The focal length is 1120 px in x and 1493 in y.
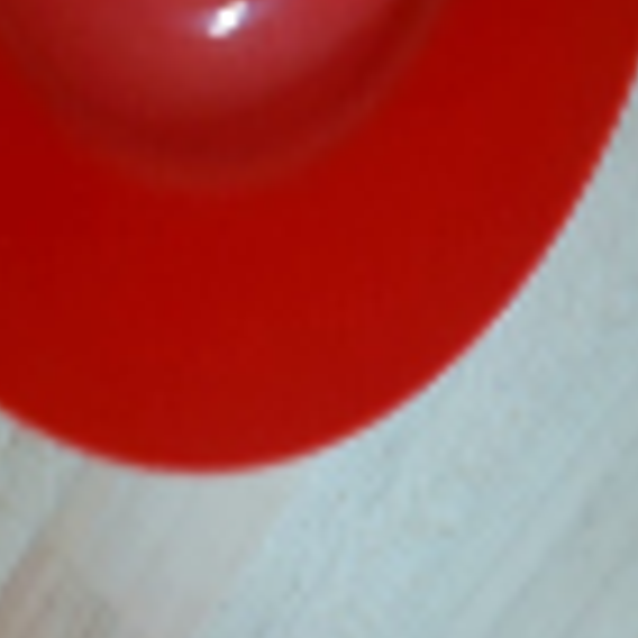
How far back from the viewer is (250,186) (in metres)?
0.168

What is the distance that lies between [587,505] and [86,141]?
0.333 feet

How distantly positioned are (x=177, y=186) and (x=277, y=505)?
53mm

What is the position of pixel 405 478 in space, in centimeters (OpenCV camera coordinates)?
(1.5, 2.1, 20.2)

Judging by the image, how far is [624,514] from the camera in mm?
207

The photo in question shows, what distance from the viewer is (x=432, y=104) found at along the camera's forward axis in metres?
0.160

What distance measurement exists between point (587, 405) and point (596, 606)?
3.2 centimetres

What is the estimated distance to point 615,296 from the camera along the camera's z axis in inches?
7.59

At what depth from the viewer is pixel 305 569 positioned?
20.6cm

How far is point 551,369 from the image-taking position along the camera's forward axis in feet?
0.644

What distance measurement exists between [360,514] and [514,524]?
28mm

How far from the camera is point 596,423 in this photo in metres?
0.201

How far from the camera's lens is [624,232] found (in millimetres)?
189

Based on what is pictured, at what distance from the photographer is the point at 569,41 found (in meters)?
0.146

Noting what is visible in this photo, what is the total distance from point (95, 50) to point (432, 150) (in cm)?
5.2

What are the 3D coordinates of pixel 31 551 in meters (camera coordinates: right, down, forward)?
(-0.053, 0.032, 0.206)

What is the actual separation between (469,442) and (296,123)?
5.8 centimetres

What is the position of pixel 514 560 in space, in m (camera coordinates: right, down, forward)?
(0.036, 0.033, 0.209)
